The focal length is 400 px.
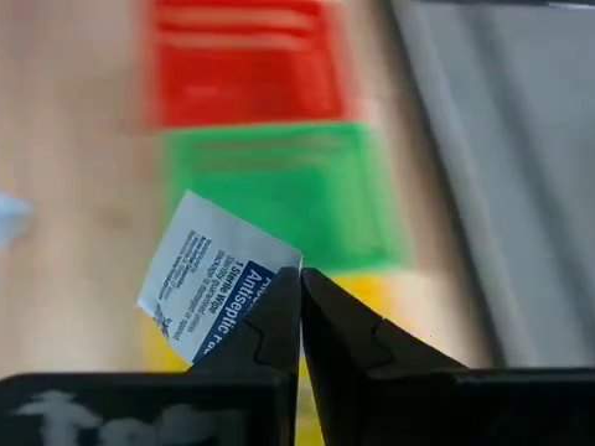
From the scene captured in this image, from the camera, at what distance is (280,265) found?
0.351 feet

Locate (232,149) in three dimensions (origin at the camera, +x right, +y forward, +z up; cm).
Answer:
(-4.9, 29.9, 5.5)

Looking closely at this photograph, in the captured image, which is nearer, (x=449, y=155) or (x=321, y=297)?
(x=321, y=297)

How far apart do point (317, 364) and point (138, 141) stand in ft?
0.931

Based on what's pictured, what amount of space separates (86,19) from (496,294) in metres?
0.426

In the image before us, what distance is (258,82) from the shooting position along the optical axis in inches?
13.94

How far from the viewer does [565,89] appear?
476mm

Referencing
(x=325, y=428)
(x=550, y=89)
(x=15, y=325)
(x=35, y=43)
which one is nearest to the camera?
(x=325, y=428)

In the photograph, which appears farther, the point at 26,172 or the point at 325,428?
the point at 26,172

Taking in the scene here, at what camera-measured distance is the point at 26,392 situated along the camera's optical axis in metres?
0.033

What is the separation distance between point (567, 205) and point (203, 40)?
393 millimetres

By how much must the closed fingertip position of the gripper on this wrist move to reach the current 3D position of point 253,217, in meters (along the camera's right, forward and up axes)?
(-0.039, 0.218, 0.023)

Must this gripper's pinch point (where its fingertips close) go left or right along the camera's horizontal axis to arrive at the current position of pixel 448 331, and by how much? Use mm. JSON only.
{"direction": "right", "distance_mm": 124}

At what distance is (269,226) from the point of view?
330 mm

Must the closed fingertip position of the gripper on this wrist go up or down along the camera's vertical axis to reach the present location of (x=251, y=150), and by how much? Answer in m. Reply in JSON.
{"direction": "up", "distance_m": 0.074}

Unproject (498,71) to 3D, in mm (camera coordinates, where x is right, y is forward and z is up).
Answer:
(218, 454, 165)

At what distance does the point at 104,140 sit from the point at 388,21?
30.5 cm

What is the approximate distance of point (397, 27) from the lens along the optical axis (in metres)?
0.424

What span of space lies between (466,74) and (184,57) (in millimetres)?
292

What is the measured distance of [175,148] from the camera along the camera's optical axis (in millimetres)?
276

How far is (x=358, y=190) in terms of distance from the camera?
1.064ft

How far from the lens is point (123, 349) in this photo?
0.284 meters

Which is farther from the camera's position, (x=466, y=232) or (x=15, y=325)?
(x=466, y=232)

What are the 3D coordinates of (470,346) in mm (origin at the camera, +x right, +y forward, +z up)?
(146, 354, -105)

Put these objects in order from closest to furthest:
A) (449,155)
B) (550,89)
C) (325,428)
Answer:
(325,428) → (449,155) → (550,89)

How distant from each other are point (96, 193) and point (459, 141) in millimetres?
333

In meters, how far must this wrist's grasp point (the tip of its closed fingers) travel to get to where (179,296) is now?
0.039
